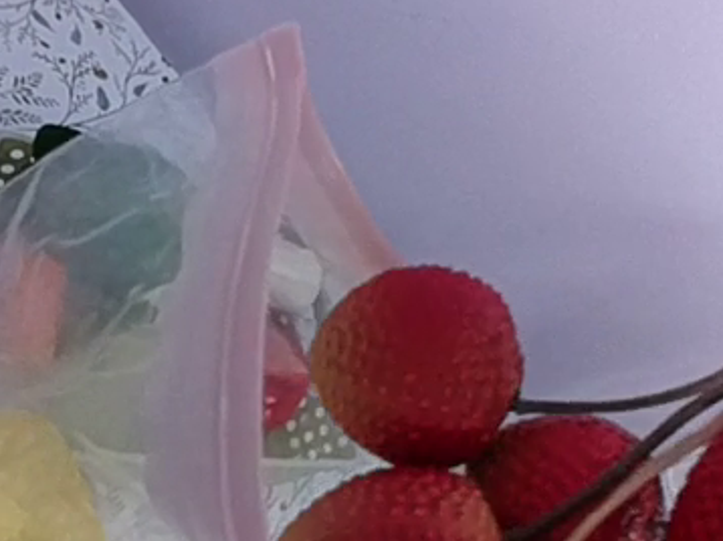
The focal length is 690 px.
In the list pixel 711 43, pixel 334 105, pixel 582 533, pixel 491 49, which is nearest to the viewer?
pixel 582 533

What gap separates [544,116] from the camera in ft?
2.145

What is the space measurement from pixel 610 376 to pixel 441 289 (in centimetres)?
68.8

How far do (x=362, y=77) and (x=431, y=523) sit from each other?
2.147 feet

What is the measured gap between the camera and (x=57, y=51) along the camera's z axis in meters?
0.578

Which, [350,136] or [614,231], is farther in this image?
[350,136]

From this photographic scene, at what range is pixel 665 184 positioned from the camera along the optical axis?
63.6cm

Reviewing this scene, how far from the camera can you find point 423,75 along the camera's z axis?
2.228ft

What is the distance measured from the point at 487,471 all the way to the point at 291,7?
26.46 inches

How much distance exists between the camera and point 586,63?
61.9cm

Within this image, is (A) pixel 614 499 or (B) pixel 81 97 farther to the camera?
(B) pixel 81 97

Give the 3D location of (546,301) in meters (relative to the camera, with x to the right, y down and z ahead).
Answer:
(0.200, 0.032, 0.727)

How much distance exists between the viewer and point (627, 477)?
9.5 cm

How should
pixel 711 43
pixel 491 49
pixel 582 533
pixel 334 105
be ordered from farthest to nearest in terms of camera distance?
pixel 334 105 → pixel 491 49 → pixel 711 43 → pixel 582 533

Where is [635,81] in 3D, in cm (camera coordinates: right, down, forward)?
(26.2, -18.1, 61.0)

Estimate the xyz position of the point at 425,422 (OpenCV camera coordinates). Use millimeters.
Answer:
(10, 22, 100)

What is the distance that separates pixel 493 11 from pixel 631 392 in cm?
43.4

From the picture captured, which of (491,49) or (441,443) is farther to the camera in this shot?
(491,49)

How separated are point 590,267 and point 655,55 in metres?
0.227

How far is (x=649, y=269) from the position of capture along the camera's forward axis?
673 mm

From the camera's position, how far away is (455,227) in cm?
72.9

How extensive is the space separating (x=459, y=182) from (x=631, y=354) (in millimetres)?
265

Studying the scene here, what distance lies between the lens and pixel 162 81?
68.1 centimetres
